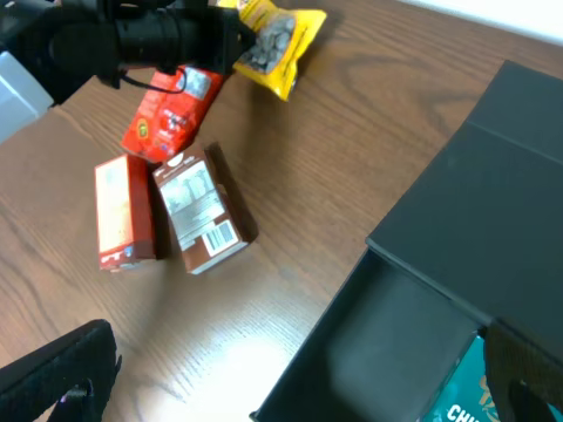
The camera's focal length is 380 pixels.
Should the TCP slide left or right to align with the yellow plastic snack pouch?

Left, that's it.

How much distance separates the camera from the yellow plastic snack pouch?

About 46.1 centimeters.

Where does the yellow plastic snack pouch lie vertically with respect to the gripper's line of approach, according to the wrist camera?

Estimate: 7.9 centimeters up.

